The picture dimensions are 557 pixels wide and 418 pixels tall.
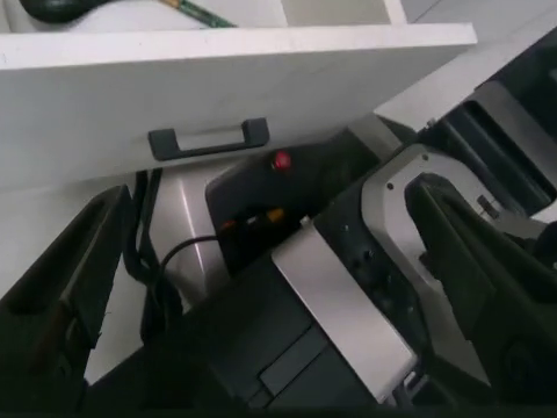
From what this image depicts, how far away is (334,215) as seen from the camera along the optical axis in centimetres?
35.5

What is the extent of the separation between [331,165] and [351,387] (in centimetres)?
41.1

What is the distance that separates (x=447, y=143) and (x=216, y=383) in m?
0.32

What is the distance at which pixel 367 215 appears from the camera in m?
0.36

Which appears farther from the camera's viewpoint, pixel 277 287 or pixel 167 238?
pixel 167 238

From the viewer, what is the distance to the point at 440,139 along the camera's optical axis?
404mm

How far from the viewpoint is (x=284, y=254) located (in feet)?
1.01

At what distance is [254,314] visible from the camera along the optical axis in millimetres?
288

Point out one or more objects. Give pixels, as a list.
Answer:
- spoon (65,9)

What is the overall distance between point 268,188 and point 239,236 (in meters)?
0.09

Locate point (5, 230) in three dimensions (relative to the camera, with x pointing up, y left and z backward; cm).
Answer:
(-3.6, 45.7, -59.3)

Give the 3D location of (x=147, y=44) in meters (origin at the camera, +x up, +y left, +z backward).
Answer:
(0.083, 0.066, -0.186)

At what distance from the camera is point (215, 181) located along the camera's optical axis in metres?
0.55

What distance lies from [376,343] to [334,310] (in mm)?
46

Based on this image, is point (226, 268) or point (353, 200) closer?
point (353, 200)

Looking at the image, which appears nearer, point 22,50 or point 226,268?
point 22,50

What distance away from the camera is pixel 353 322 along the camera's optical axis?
1.031 ft

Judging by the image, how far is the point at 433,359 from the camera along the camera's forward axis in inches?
14.04
